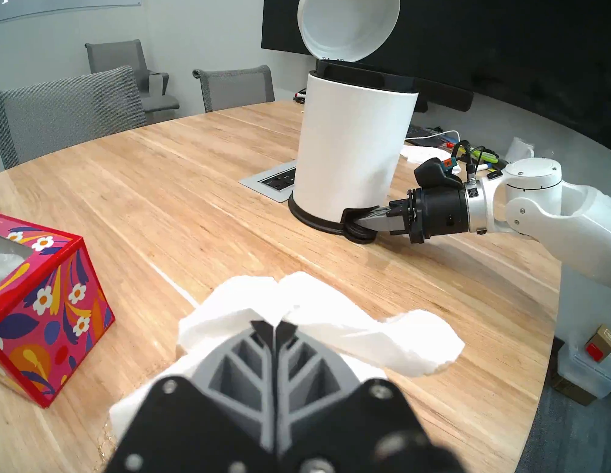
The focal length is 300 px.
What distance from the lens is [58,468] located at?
0.17 meters

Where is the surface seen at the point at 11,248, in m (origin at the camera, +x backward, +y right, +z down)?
(-0.206, -0.258, 0.009)

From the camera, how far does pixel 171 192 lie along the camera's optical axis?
55.0 centimetres

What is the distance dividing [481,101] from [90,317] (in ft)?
4.50

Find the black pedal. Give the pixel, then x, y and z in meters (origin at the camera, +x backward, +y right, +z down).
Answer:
(356, 232), at (-0.493, 0.086, -0.007)

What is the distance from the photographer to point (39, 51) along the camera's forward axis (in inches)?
61.04

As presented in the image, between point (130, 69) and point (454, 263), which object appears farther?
point (130, 69)

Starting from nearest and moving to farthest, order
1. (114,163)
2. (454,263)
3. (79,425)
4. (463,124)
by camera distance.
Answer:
(79,425), (454,263), (114,163), (463,124)

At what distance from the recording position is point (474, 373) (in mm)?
324

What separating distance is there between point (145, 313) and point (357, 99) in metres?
0.38

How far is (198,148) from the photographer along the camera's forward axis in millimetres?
754

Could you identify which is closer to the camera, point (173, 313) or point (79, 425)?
point (79, 425)

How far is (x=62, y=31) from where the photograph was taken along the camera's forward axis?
1.60 meters

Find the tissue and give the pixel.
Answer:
(372, 333)

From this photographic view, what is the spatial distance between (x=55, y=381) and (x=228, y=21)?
2001 mm

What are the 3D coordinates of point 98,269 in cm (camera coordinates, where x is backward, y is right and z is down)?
(-36.1, -28.1, 4.3)

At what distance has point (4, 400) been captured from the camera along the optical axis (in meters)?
0.20

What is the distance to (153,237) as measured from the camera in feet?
1.43

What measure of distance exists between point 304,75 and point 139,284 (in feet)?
4.82
